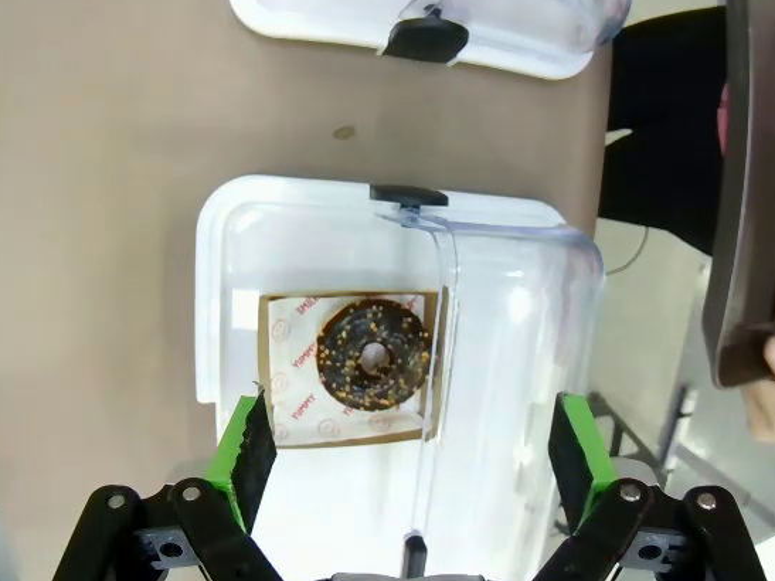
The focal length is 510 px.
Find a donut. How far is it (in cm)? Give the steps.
Pixel: (373, 356)
Endpoints: (316, 354), (428, 354)
Size in pixels = 428 - 316 = 112 px
Real size: about 8.9 cm
Distance from the camera = focal length * real size / size in pixels = 510 * 8.9 / 112 = 40.5 cm
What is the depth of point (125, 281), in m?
0.377
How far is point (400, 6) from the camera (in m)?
0.382
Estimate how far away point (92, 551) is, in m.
0.070
